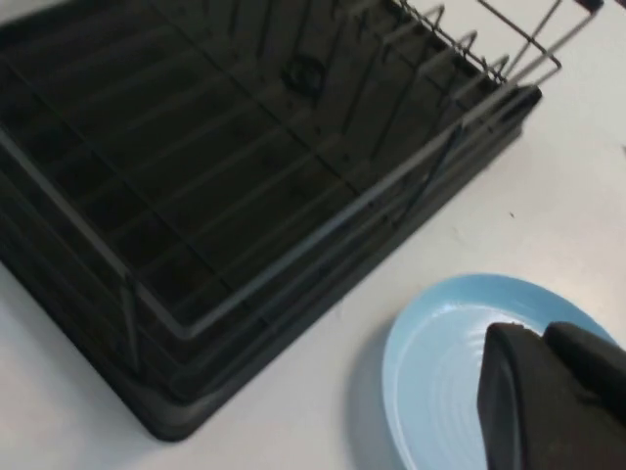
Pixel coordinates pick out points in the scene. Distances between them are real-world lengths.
Distance, the spot at pixel 544,237 to the spot at pixel 211,72?
=> 0.284 m
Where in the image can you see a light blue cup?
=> I can't see the light blue cup here.
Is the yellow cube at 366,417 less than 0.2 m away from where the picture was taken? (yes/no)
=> I can't answer that: there isn't a yellow cube in the photo.
Give the pixel coordinates of a plate.
=> 435,356
